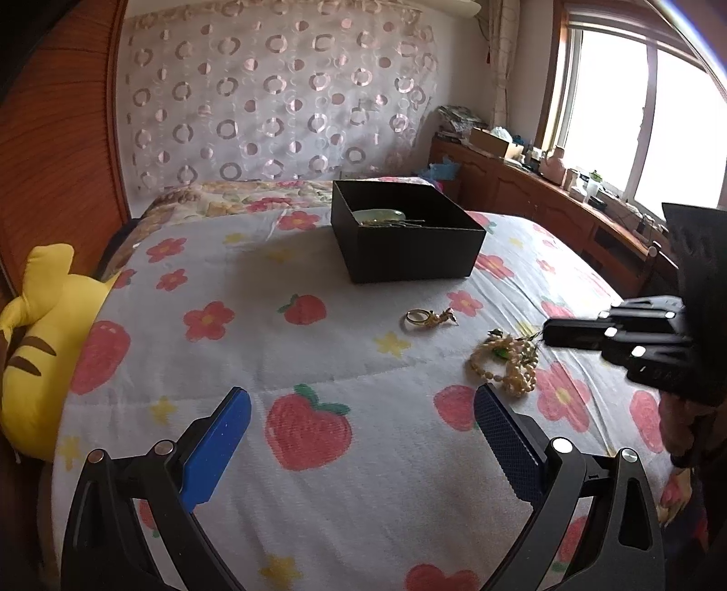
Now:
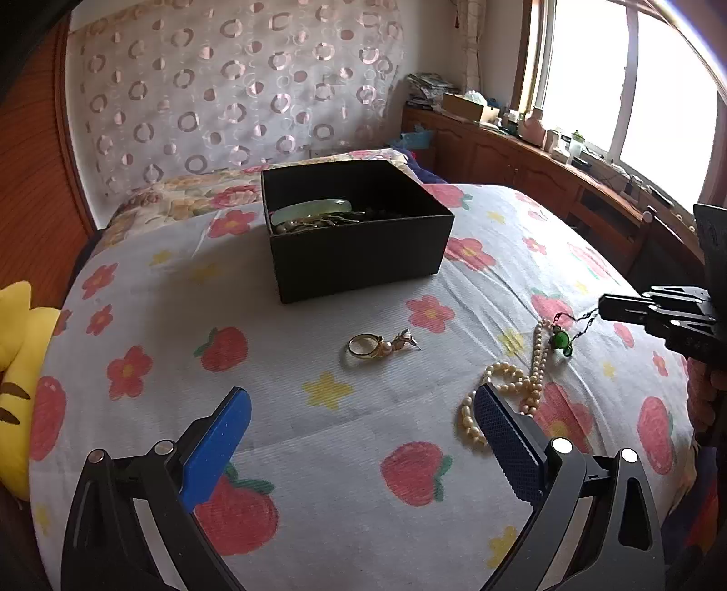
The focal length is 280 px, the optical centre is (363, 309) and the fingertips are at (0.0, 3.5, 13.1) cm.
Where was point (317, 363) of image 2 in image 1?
[383, 325]
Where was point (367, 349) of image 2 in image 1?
[420, 319]
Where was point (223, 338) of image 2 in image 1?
[303, 302]
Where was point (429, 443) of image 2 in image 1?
[467, 387]
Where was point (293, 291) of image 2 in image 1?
[364, 273]
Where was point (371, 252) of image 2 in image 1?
[425, 251]
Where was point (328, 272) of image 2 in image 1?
[393, 261]
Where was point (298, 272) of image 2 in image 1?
[372, 258]
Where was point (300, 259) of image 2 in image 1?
[376, 248]
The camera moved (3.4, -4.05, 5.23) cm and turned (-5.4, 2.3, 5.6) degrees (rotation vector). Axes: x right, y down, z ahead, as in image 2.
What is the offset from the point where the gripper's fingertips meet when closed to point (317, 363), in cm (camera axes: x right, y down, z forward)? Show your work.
Same point in image 1: (383, 325)
Lens distortion: small
Without the rotation = (383, 325) rotated by (5.4, -2.3, -5.6) degrees = (372, 297)
Parallax in y = 297 − 363 = -66 px
Pixels from centre = 297 − 309 = -12 px
Depth = (focal length × move down − pixels from centre × move ahead) / parallax = (280 × (-4.05) − (-12) × 5.23) / (-66) = (-1134 − (-62.76)) / (-66) = -1071.24 / (-66) = 16.2 cm
Right of the camera = (x − centre x) × depth / focal length = (317 − 363) × 16.2 / 280 = -2.7 cm
Down from the camera = (y − centre y) × depth / focal length = (363 − 309) × 16.2 / 280 = 3.1 cm
Offset = (right, down, depth) − fingertips = (-2.7, 3.1, 16.2) − (0.0, 3.5, 13.1) = (-2.7, -0.4, 3.1) cm
Is that point where the fingertips would close? no
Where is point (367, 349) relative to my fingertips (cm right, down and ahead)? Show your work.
Same point in image 1: (420, 319)
Lens distortion: small
Without the rotation = (420, 319) rotated by (5.4, -2.3, -5.6) degrees = (408, 288)
Parallax in y = 288 − 349 = -61 px
Pixels from centre = 288 − 309 = -21 px
Depth = (focal length × move down − pixels from centre × move ahead) / parallax = (280 × (-4.05) − (-21) × 5.23) / (-61) = (-1134 − (-109.83)) / (-61) = -1024.17 / (-61) = 16.8 cm
Right of the camera = (x − centre x) × depth / focal length = (367 − 363) × 16.8 / 280 = 0.2 cm
Down from the camera = (y − centre y) × depth / focal length = (349 − 309) × 16.8 / 280 = 2.4 cm
Offset = (right, down, depth) − fingertips = (0.2, 2.4, 16.8) − (0.0, 3.5, 13.1) = (0.2, -1.1, 3.7) cm
Is that point where the fingertips would close? no
